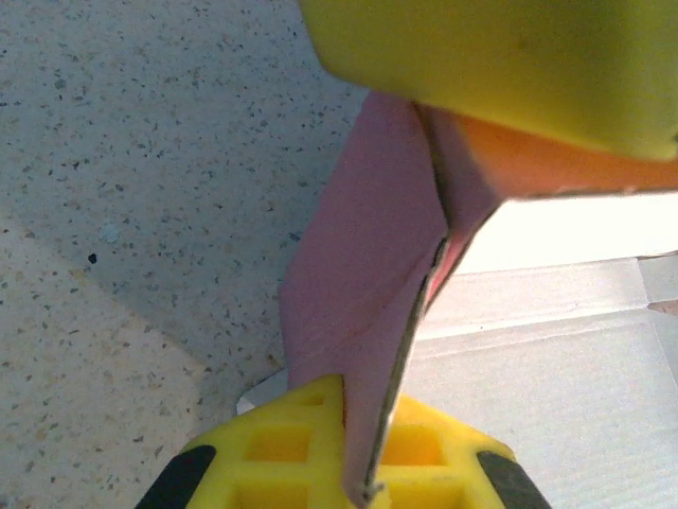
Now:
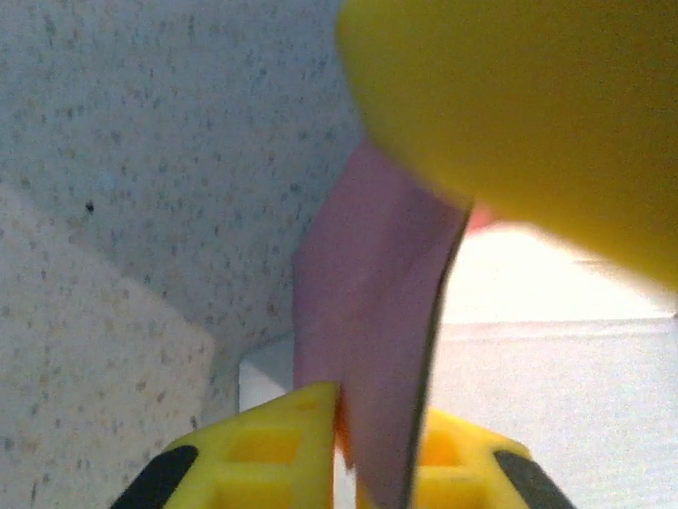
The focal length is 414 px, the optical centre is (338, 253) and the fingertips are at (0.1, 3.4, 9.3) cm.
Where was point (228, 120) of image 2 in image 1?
[229, 171]
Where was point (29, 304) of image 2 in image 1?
[28, 358]
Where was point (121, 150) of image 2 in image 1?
[125, 201]
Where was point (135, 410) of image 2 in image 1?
[131, 466]
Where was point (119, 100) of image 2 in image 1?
[123, 152]
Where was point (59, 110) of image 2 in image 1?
[66, 164]
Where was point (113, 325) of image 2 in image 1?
[113, 377]
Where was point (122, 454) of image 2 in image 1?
[117, 508]
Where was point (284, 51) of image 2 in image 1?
[284, 103]
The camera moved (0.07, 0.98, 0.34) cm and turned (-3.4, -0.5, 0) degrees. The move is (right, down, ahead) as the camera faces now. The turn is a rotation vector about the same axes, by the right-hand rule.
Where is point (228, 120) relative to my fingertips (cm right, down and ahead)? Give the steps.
Same point in image 1: (229, 171)
Lens distortion: small
Corrected for the turn = (229, 171) rotated by (3.4, 0.5, 0) degrees = (231, 145)
Shift in y = 145 − 120 = 25 px
Pixels from centre = 145 − 253 = -108 px
Depth = (focal length × move down − pixels from centre × move ahead) ÷ shift = (414 × 0.98 − (-108) × 0.34) ÷ 25 = (405.72 − (-36.72)) ÷ 25 = 442.44 ÷ 25 = 17.7 cm
Right of the camera = (x − centre x) × depth ÷ focal length = (228 − 338) × 17.7 ÷ 414 = -4.7 cm
Down from the camera = (y − centre y) × depth ÷ focal length = (120 − 253) × 17.7 ÷ 414 = -5.7 cm
From the fingertips = (right, down, depth) − fingertips = (-4.7, -5.7, 17.7) − (0.1, 3.4, 9.3) = (-4.8, -9.1, 8.4) cm
Would the fingertips close on that exact spot? no
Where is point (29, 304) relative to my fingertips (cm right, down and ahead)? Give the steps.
Same point in image 1: (28, 358)
Lens distortion: small
Corrected for the turn = (28, 358) rotated by (3.4, 0.5, 0) degrees = (38, 332)
Shift in y = 332 − 304 = 28 px
Pixels from centre = 332 − 253 = 79 px
Depth = (focal length × move down − pixels from centre × move ahead) ÷ shift = (414 × 0.98 − 79 × 0.34) ÷ 28 = (405.72 − 26.86) ÷ 28 = 378.86 ÷ 28 = 13.5 cm
Right of the camera ≈ -10.3 cm
Down from the camera ≈ 1.7 cm
From the fingertips = (right, down, depth) − fingertips = (-10.3, 1.7, 13.5) − (0.1, 3.4, 9.3) = (-10.4, -1.7, 4.2) cm
Would the fingertips close on that exact spot? no
